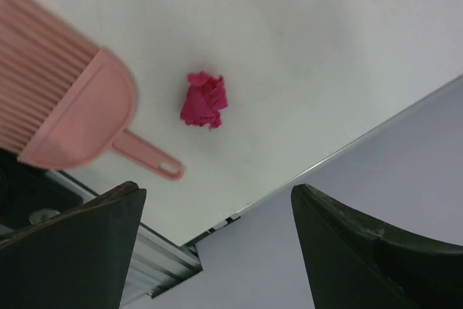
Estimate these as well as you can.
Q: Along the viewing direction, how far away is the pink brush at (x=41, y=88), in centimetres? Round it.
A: Its depth is about 21 cm.
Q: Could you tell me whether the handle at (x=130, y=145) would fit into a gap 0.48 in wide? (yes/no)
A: No.
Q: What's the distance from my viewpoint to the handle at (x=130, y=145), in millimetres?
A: That's 265 mm.
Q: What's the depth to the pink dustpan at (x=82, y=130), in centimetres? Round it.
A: It's roughly 24 cm from the lens.
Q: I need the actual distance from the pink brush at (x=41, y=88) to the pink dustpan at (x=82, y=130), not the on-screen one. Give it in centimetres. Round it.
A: Approximately 5 cm.
